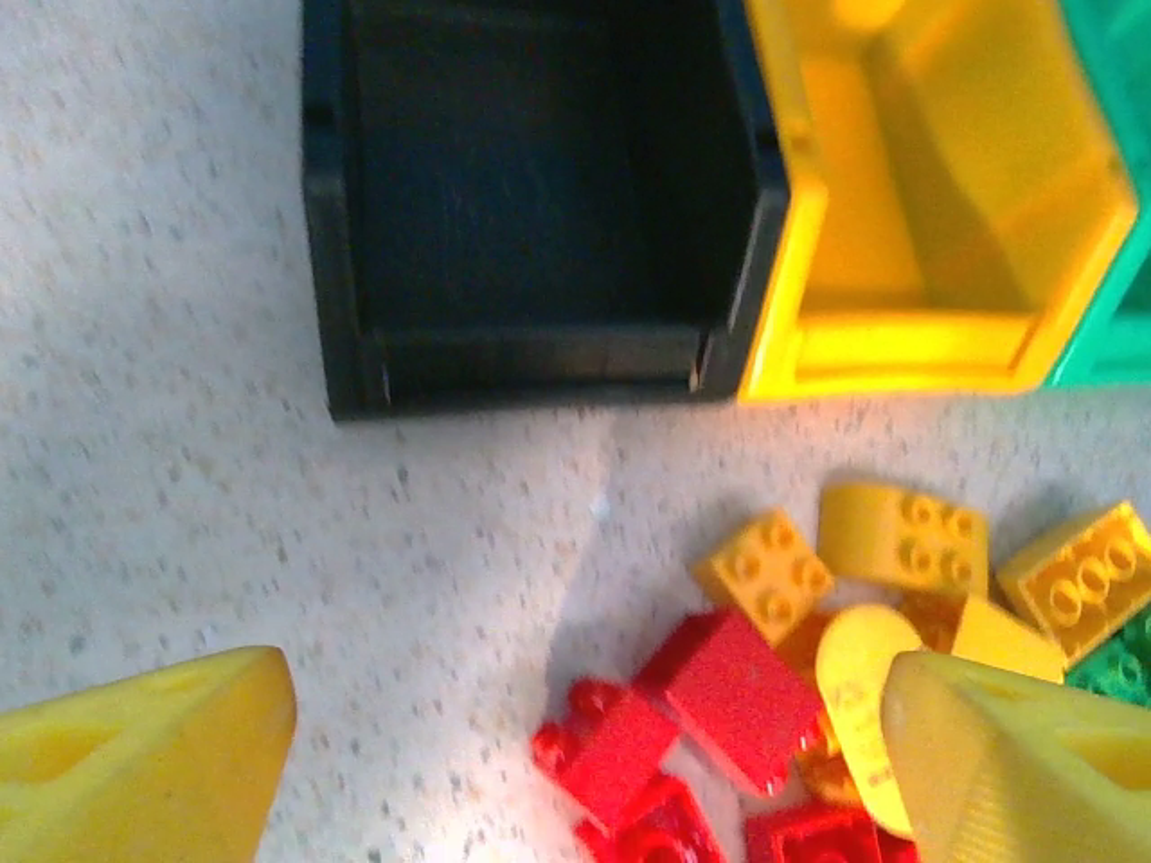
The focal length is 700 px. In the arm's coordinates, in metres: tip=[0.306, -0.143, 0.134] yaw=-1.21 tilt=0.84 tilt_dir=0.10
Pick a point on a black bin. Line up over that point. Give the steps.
Black bin: at (540, 369)
Where the gripper would land: (470, 675)
Gap right in the image ≈ 0.011 m
Gap up in the image ≈ 0.082 m
Image right, in the arm's axes = (cos(yaw), sin(yaw)) = (cos(-1.21), sin(-1.21)) = (0.353, -0.936)
Image up, in the arm's axes = (-sin(yaw), cos(yaw)) = (0.936, 0.353)
Move = gap right · image right + gap up · image up = 0.011 · (0.353, -0.936) + 0.082 · (0.936, 0.353) = (0.081, 0.019) m
New position = tip + move = (0.306, -0.143) + (0.081, 0.019) = (0.387, -0.124) m
Length of the move = √(0.081² + 0.019²) = 0.083 m
Lined up before the move (within 0.02 m)? 0.083 ≥ 0.02, so no
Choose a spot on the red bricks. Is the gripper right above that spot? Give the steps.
Red bricks: at (729, 680)
Where the gripper would land: (470, 675)
Gap right in the image ≈ 0.067 m
Gap up in the image ≈ -0.001 m
Image right, in the arm's axes = (cos(yaw), sin(yaw)) = (cos(-1.21), sin(-1.21)) = (0.353, -0.936)
Image up, in the arm's axes = (-sin(yaw), cos(yaw)) = (0.936, 0.353)
Move = gap right · image right + gap up · image up = 0.067 · (0.353, -0.936) + (-0.001) · (0.936, 0.353) = (0.023, -0.063) m
New position = tip + move = (0.306, -0.143) + (0.023, -0.063) = (0.329, -0.206) m
Length of the move = √(0.023² + (-0.063)²) = 0.067 m
Lined up (within 0.02 m)? 0.067 ≥ 0.02, so no
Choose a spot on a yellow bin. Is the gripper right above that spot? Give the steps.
Yellow bin: at (900, 344)
Where the gripper would land: (470, 675)
Gap right in the image ≈ 0.127 m
Gap up in the image ≈ 0.103 m
Image right, in the arm's axes = (cos(yaw), sin(yaw)) = (cos(-1.21), sin(-1.21)) = (0.353, -0.936)
Image up, in the arm's axes = (-sin(yaw), cos(yaw)) = (0.936, 0.353)
Move = gap right · image right + gap up · image up = 0.127 · (0.353, -0.936) + 0.103 · (0.936, 0.353) = (0.141, -0.083) m
New position = tip + move = (0.306, -0.143) + (0.141, -0.083) = (0.447, -0.226) m
Length of the move = √(0.141² + (-0.083)²) = 0.164 m
Lined up (within 0.02 m)? 0.164 ≥ 0.02, so no
